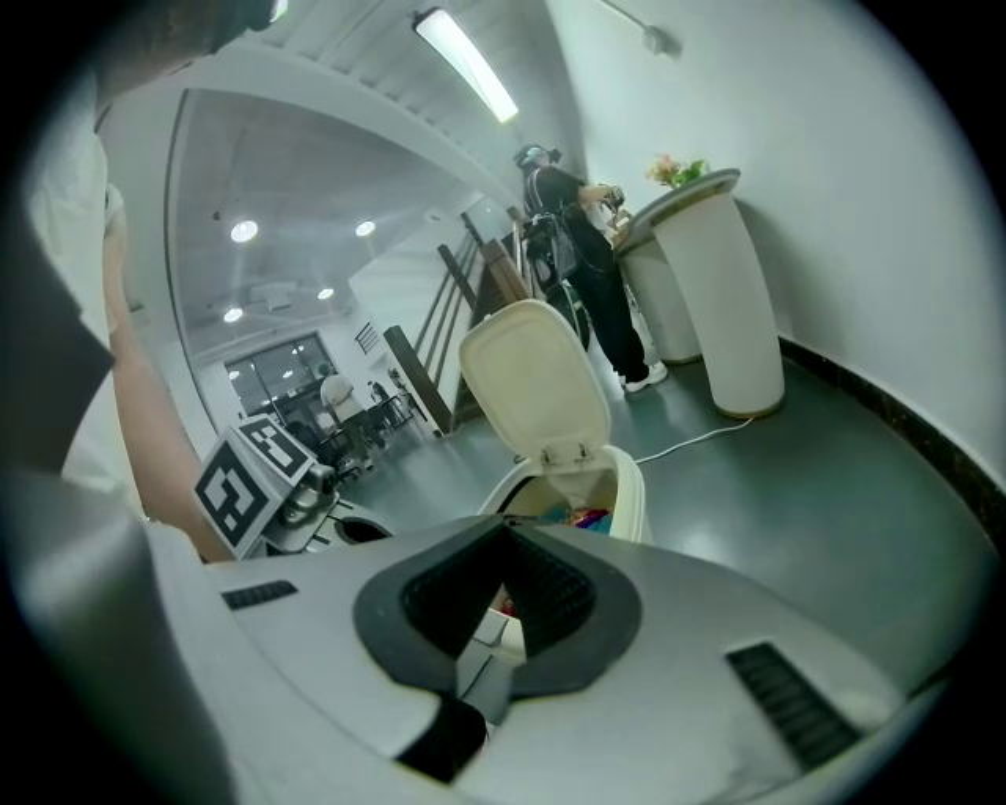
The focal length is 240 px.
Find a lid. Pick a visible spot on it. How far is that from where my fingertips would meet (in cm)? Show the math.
Where the fingertips would meet: at (486, 509), depth ≈ 10.7 cm
Lid: at (525, 367), depth ≈ 33.6 cm
Ahead = object depth − fingertip depth = 33.6 − 10.7 = 22.9 cm
Right of the fingertips ≈ 4.3 cm
Down from the fingertips ≈ -9.8 cm
Distance = √(ahead² + right² + down²) = √(22.9² + 4.3² + (-9.8)²) = 25.3 cm
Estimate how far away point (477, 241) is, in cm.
594.5
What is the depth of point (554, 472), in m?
0.38
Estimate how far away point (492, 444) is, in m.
1.93
